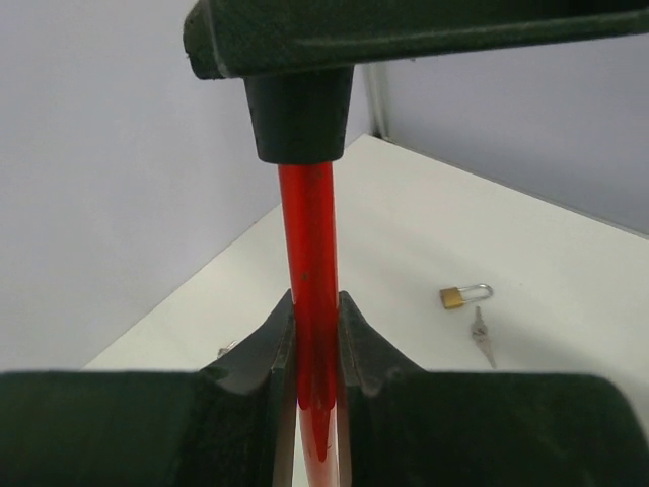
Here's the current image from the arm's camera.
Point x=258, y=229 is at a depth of 76.3 centimetres.
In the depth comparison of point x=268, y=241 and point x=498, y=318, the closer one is point x=498, y=318.
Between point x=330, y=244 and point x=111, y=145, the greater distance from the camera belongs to point x=111, y=145.
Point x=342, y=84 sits 8.1 centimetres from the camera.
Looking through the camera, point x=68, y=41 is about 44.7 centimetres away.
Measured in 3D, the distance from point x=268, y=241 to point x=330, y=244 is 64.6 centimetres.
